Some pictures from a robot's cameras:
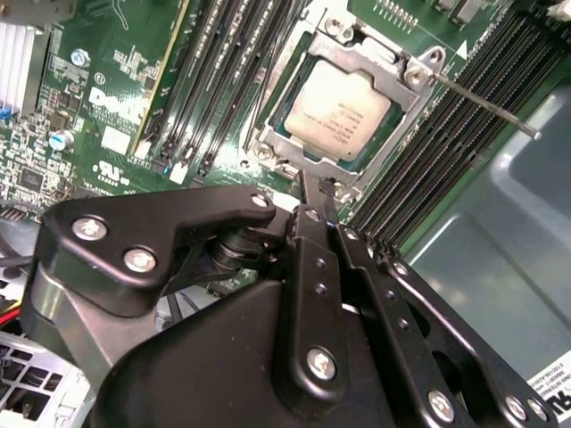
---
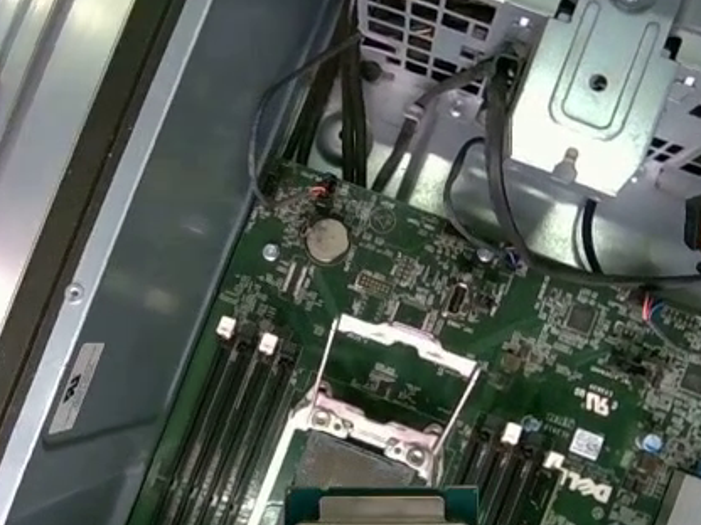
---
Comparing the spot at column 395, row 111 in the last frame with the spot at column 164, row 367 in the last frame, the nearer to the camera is the spot at column 164, row 367 in the last frame.
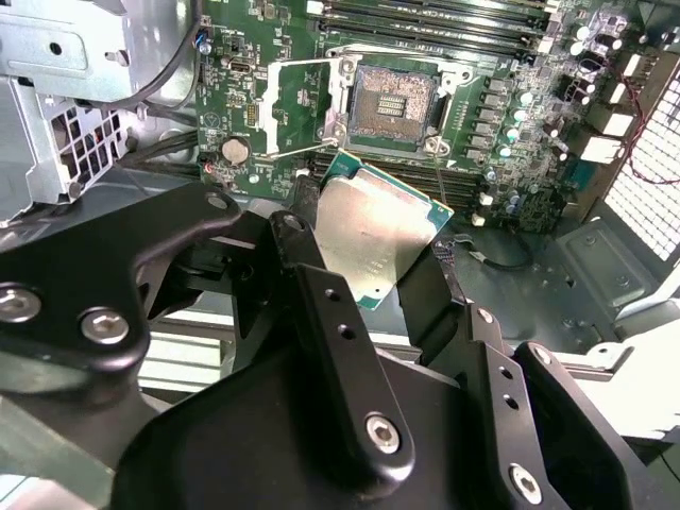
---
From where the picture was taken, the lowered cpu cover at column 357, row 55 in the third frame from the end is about 16.1 cm away.
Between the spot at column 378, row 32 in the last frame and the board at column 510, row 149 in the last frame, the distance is 13.3 cm.
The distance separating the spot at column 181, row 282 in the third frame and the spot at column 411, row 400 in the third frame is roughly 6.0 cm.
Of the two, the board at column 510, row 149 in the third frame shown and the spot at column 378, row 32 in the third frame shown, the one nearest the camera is the spot at column 378, row 32 in the third frame shown.
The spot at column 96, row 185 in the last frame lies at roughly 34.0 cm from the camera.
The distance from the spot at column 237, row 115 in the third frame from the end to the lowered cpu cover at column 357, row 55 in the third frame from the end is 6.5 cm.
